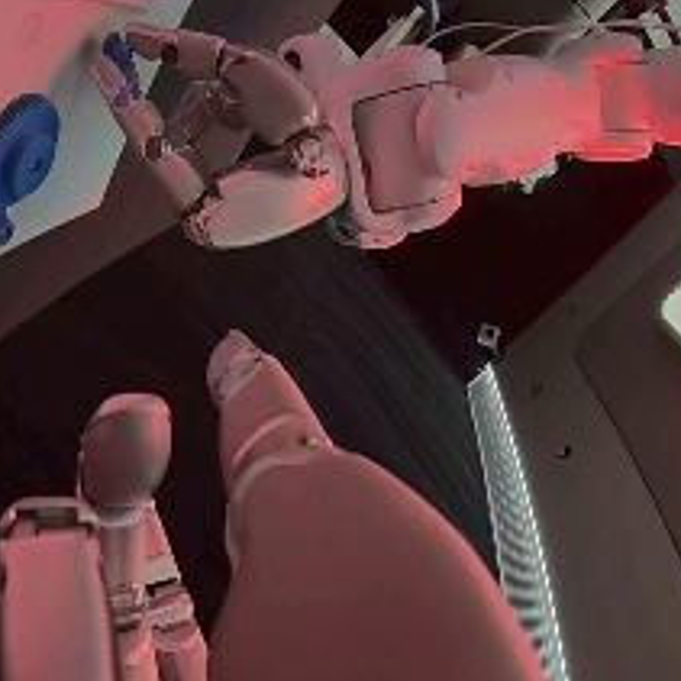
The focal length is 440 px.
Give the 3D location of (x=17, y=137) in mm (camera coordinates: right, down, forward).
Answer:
(-175, -109, 205)

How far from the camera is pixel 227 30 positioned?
16.42 inches

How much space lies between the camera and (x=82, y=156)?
314 millimetres

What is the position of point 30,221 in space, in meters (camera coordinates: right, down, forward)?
(-0.233, -0.091, 0.289)

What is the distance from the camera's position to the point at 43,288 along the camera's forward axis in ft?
1.254

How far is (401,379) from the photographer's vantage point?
7.550 ft

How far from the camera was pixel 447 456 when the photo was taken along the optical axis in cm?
235.3

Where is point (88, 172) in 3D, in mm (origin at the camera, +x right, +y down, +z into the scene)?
(-209, -130, 339)

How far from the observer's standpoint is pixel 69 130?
0.900 feet

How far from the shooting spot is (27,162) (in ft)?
0.708

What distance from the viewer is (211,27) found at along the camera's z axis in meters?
0.381

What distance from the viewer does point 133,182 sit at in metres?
0.461
